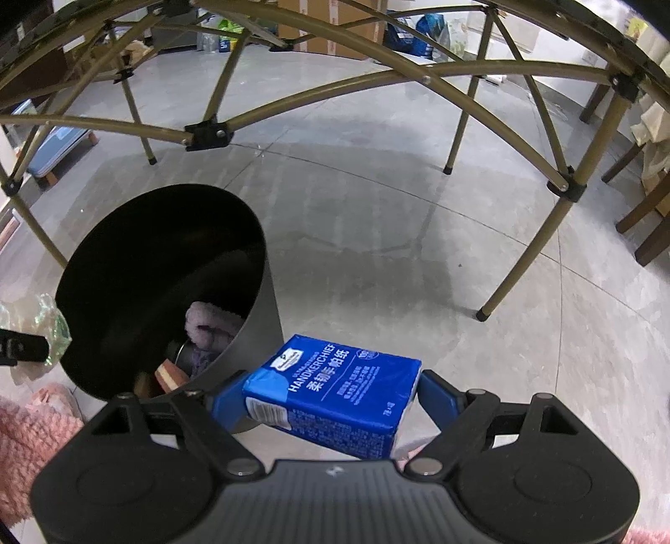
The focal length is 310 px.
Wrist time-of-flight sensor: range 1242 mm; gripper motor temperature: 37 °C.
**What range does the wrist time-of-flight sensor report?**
1242 mm

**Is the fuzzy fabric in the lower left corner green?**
No, it is pink.

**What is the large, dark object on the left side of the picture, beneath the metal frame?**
An open cylindrical container

**The grey tiled floor at x=419, y=251 or the spot at x=207, y=178, farther from camera?**
The spot at x=207, y=178

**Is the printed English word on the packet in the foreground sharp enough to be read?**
Yes, the large printed lettering is in focus and legible.

**Length of the straight line joining the spot at x=78, y=398 and the point at x=260, y=327? (Unit: mm) Don't use digits.**
Four hundred eighty-nine millimetres

**Is the blue handkerchief tissue pack at x=331, y=393 less than 70 millimetres out from the lens?**
No

